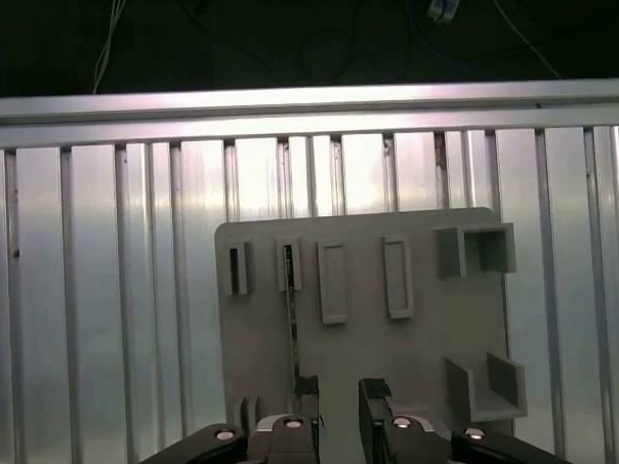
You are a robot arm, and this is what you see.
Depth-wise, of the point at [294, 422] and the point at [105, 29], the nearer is the point at [294, 422].
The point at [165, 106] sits 30.0 cm from the camera.
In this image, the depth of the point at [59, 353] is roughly 29.1 cm.
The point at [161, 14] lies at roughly 113.0 cm from the camera.
